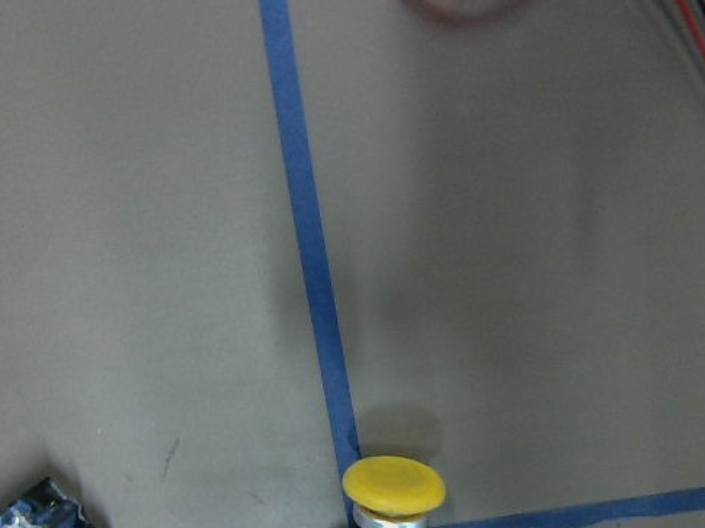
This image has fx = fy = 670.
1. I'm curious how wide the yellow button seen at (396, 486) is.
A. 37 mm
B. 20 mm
A
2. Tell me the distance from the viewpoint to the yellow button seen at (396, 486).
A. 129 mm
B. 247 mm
B
